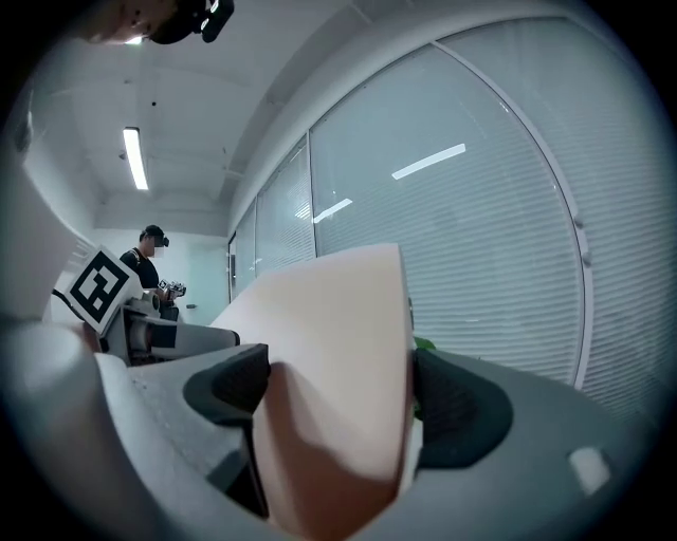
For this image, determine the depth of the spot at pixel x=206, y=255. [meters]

3.04

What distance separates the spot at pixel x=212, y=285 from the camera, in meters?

2.99

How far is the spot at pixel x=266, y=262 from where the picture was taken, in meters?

1.51

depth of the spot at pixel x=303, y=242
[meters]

1.04

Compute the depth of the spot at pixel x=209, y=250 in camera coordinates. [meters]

3.10

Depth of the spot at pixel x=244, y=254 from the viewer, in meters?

2.11

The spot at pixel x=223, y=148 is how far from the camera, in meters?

1.93

